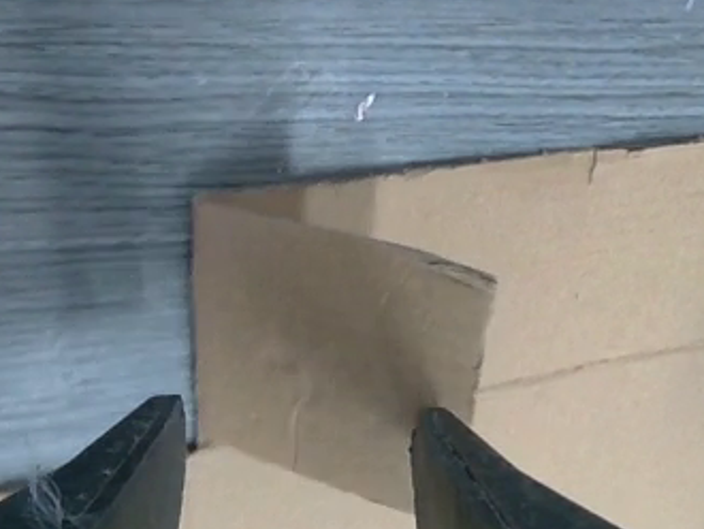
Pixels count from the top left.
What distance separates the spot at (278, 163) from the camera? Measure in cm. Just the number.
16.5
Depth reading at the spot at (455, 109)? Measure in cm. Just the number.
17.6
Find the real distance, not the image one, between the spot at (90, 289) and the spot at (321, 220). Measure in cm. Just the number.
4.8
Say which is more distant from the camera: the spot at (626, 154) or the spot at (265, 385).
spot at (626, 154)
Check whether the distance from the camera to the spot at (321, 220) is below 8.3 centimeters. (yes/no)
No
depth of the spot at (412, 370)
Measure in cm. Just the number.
15.2
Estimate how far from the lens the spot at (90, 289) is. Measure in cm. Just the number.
15.8
